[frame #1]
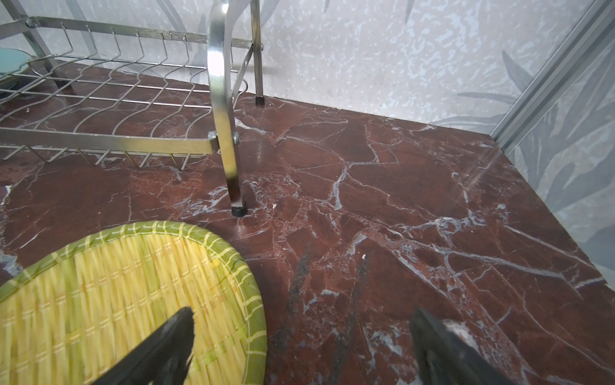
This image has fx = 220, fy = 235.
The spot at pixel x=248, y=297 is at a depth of 15.5 cm.
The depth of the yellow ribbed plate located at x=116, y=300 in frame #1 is 15.6 cm.
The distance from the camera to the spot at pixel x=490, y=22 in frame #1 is 32.1 cm.
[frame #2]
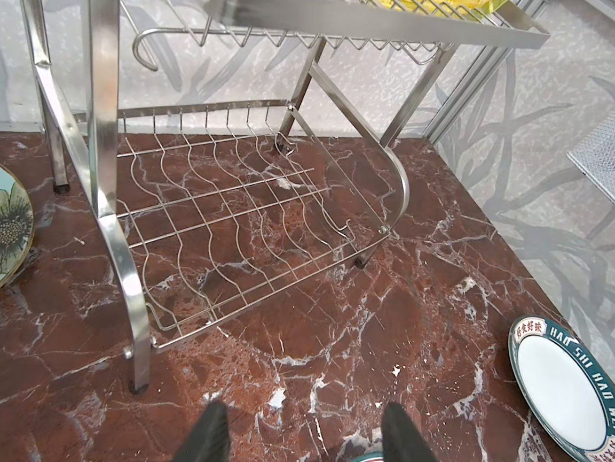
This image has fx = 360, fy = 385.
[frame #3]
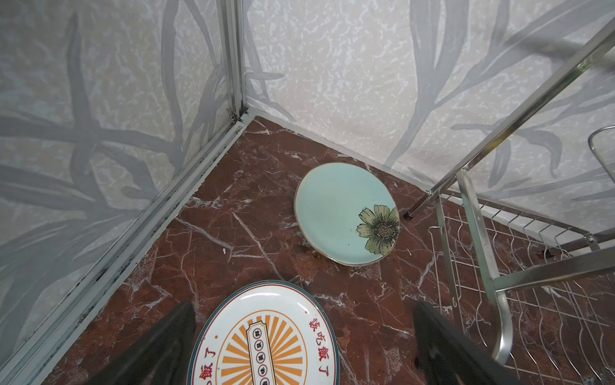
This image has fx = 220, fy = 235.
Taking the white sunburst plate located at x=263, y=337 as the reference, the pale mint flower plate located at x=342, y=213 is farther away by 11.9 cm.
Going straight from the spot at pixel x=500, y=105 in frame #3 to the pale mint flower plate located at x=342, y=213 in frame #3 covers 31.3 cm.
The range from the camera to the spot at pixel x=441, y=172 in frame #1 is 30.5 cm.
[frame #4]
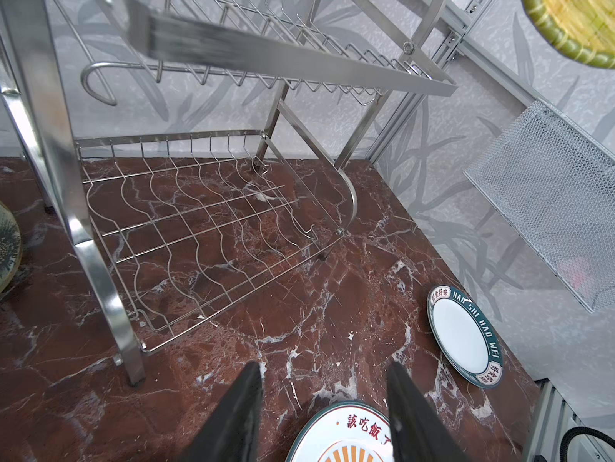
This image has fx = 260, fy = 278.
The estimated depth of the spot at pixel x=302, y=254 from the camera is 48.2 cm.
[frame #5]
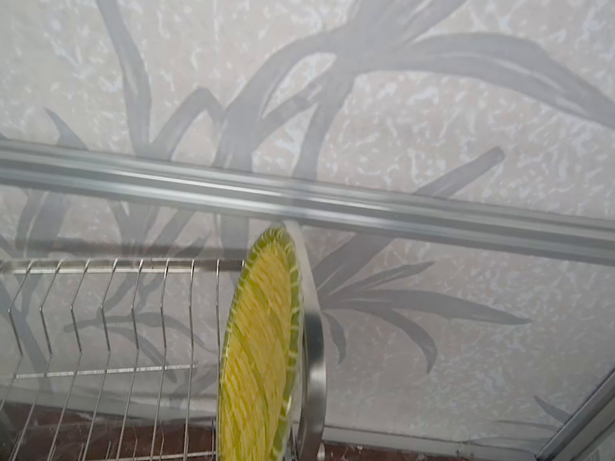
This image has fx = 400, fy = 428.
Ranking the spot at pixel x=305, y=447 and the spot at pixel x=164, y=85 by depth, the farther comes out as the spot at pixel x=164, y=85.
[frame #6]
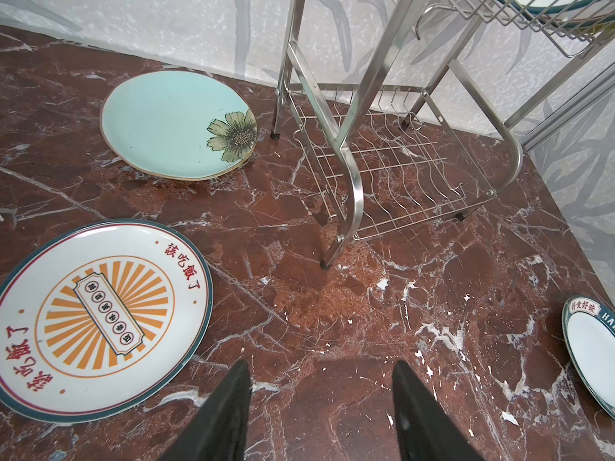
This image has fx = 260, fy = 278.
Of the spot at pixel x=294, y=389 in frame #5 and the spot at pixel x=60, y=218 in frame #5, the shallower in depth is the spot at pixel x=294, y=389 in frame #5.
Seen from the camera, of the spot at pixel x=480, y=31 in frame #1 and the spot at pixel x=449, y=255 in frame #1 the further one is the spot at pixel x=480, y=31 in frame #1.
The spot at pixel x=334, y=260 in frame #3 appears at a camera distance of 34.0 cm.
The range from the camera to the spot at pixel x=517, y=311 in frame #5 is 49.6 cm.
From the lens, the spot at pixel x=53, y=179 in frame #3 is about 25.1 cm away.
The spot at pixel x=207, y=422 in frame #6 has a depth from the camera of 6.9 cm.
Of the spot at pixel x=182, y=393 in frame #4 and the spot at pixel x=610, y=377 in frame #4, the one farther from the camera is the spot at pixel x=610, y=377 in frame #4.
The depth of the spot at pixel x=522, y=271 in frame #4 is 59.4 cm.
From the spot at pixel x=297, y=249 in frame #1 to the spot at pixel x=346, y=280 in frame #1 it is 5.1 cm.
